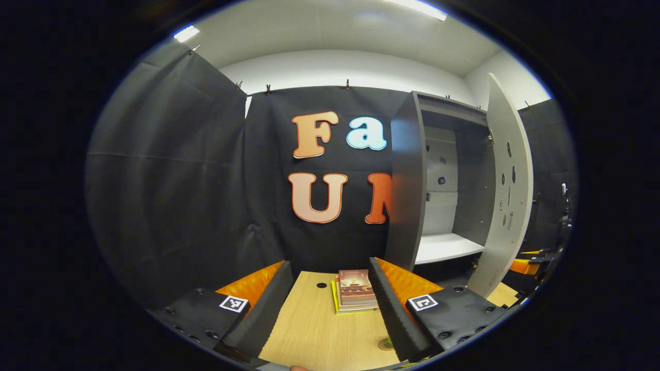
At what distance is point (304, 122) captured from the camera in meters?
0.906

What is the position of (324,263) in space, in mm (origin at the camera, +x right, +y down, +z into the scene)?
(-27, 523, 920)

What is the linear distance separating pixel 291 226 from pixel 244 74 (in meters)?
1.932

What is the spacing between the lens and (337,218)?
2.966 ft

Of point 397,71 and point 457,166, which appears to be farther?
point 397,71

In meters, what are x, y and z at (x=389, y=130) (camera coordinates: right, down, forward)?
(0.357, -0.392, 0.879)

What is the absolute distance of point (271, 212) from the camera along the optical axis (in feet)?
3.131

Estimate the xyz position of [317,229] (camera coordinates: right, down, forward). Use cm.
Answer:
(-6.4, 27.1, 92.3)

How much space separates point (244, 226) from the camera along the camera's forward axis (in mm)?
835

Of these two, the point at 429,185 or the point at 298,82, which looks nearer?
the point at 429,185

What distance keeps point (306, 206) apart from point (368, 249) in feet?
1.502

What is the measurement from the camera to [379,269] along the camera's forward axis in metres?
0.119

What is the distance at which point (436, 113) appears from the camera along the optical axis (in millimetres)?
453

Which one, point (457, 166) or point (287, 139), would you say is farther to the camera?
point (287, 139)

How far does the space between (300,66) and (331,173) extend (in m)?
1.174

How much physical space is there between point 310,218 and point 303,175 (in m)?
0.276

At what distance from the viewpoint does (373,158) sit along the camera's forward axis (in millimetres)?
882

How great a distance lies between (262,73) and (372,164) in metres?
1.420

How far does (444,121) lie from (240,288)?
0.830 m

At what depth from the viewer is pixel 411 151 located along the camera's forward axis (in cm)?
49.6

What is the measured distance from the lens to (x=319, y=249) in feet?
3.035
